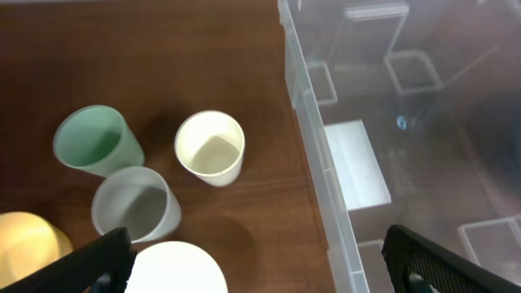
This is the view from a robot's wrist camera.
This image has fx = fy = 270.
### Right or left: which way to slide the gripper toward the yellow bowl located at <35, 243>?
left

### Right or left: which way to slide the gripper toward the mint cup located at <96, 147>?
left

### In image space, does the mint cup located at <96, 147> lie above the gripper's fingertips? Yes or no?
Yes

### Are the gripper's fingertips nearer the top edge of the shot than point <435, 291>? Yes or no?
Yes

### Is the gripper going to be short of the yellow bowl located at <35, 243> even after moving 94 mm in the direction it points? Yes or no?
Yes

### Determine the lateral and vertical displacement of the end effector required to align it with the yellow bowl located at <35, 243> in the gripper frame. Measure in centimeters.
27.7 left, 17.6 down

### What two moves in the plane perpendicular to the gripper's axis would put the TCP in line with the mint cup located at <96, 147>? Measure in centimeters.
21.7 left, 8.0 down

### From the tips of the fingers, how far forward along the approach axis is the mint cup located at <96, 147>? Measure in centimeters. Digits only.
23.9

